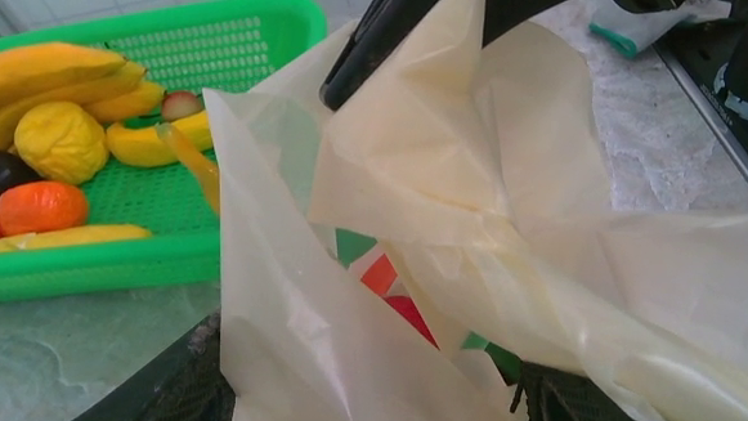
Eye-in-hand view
**What's the remaining forward stroke to the basket seen at <206, 44> (inches)?**
Estimated 15.5 inches.

**How big is the sideways gap from the hand to the basket seen at <206, 44>, and which way (inches)?**
6.1 inches left to line up with the basket seen at <206, 44>.

